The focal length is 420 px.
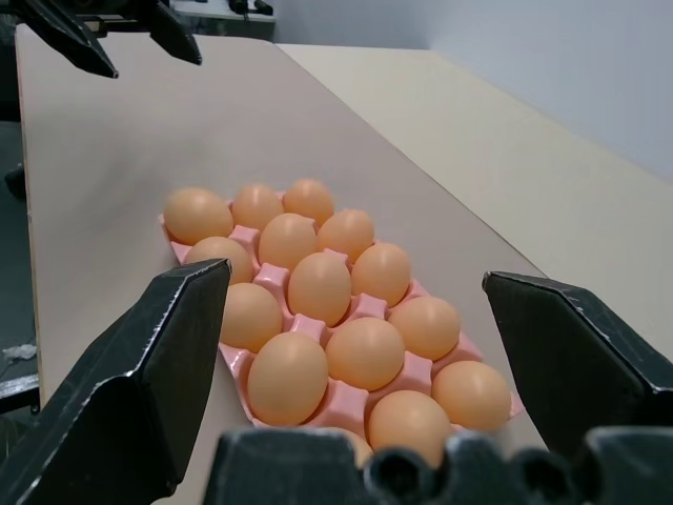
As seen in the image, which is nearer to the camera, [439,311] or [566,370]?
[566,370]

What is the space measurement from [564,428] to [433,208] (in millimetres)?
357

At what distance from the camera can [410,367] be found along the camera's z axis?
222mm

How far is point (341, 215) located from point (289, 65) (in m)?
0.49

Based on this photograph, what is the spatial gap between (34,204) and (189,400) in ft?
1.06

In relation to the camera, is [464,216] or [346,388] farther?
[464,216]

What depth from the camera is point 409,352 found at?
23.0cm

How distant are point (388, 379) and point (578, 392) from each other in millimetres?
155

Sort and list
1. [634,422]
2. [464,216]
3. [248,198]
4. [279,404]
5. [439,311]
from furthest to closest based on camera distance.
[464,216] > [248,198] > [439,311] > [279,404] > [634,422]

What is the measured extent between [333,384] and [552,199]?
15.35 inches

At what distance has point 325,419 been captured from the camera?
19.6 cm

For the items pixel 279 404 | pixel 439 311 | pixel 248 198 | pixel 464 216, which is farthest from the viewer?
pixel 464 216

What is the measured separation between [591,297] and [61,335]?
260mm

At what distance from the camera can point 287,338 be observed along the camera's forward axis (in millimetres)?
207

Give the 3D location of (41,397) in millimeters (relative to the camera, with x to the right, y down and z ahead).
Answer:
(-147, 73, 207)

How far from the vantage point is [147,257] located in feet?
0.97

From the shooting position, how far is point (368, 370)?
0.695 feet

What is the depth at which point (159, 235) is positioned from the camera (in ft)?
1.03

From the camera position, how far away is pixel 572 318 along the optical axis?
70mm

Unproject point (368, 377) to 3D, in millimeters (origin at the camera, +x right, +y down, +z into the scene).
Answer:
(19, 64, 212)

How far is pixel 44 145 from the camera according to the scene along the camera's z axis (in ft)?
1.24

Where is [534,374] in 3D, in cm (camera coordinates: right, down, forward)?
(4.0, 2.4, 8.1)

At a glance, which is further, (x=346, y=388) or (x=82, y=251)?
(x=82, y=251)
